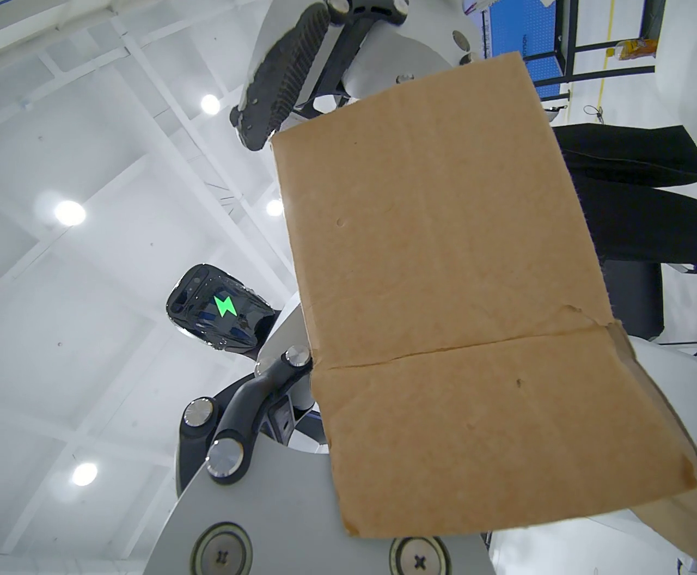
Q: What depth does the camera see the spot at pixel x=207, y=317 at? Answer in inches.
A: 21.4 inches
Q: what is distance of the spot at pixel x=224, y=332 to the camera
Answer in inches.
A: 21.5 inches
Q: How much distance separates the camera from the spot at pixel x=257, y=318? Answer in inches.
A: 22.3 inches
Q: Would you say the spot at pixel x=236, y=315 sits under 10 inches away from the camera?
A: no
